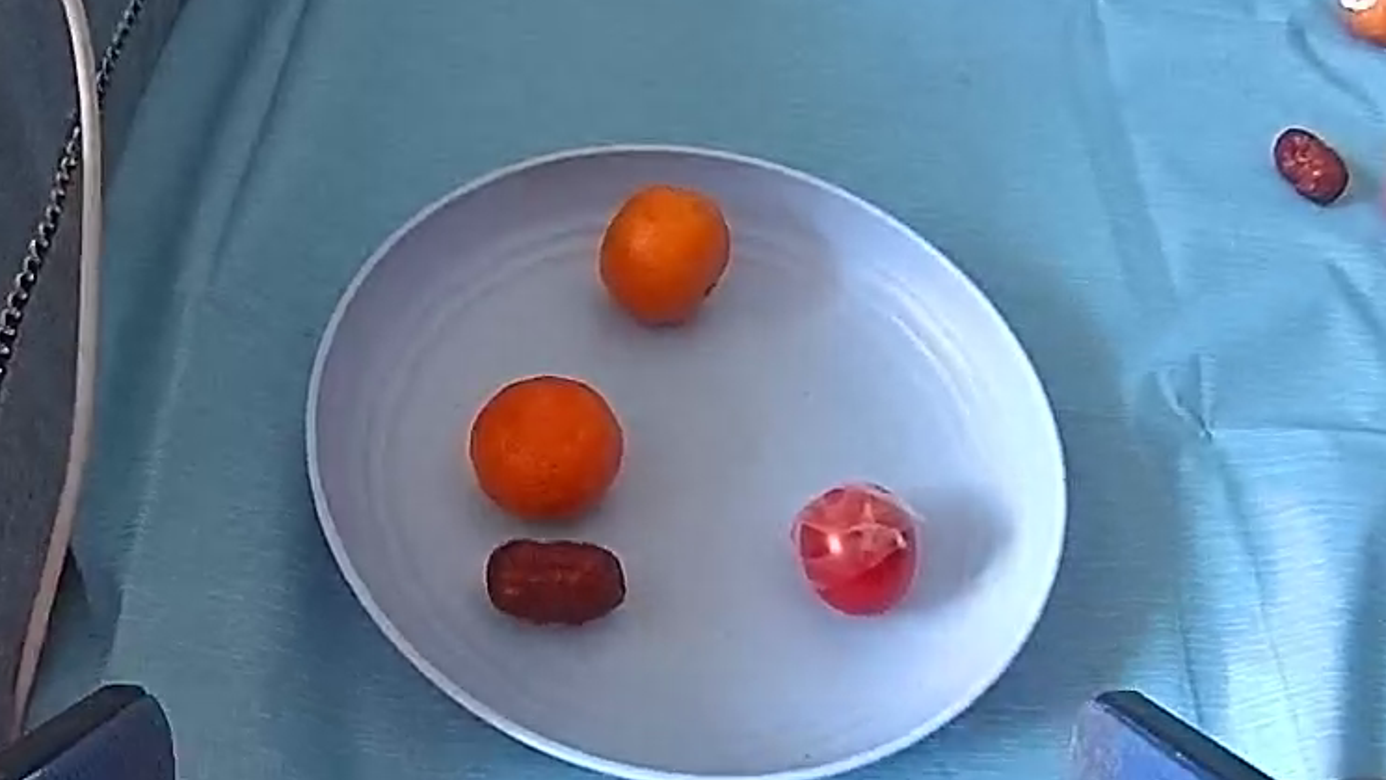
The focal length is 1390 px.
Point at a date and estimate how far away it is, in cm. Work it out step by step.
Pixel: (557, 578)
Endpoints: (484, 580), (625, 587)
Apparent size = √((625 − 484)² + (587 − 580)²) = 141 px
True size ≈ 3.4 cm
Distance = focal length × true size ÷ apparent size = 1390 × 3.4 ÷ 141 = 33.5 cm
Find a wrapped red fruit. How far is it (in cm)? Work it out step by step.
Pixel: (854, 550)
Endpoints: (855, 484), (855, 617)
Apparent size = 617 − 484 = 133 px
True size ≈ 3.4 cm
Distance = focal length × true size ÷ apparent size = 1390 × 3.4 ÷ 133 = 35.5 cm
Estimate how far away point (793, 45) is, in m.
0.494
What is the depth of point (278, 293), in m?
0.375
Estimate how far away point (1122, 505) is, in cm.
38.9
